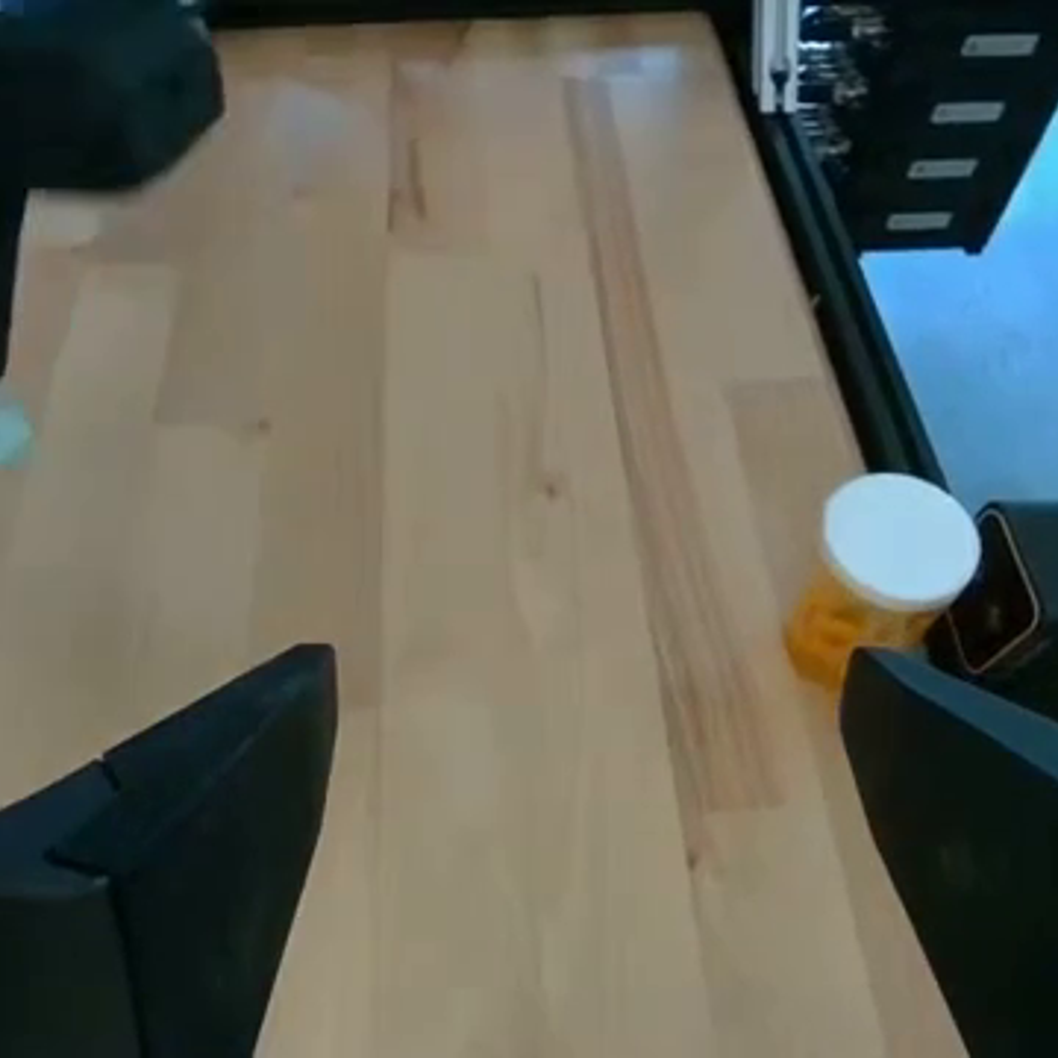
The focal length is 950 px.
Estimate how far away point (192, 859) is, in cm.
7.2
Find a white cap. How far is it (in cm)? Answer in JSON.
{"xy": [900, 542], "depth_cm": 27.8}
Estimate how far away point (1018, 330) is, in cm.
152.5
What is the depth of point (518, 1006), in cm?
26.9
